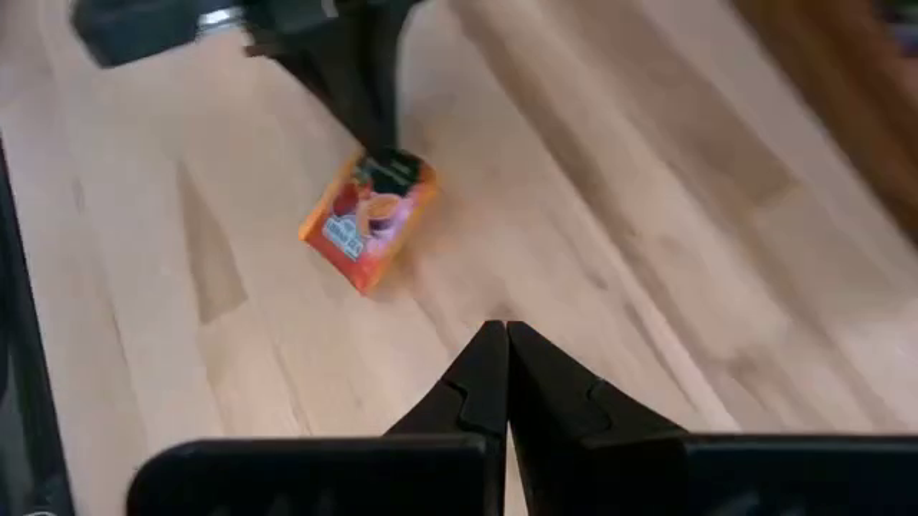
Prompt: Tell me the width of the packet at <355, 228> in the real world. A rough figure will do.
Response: 7cm.

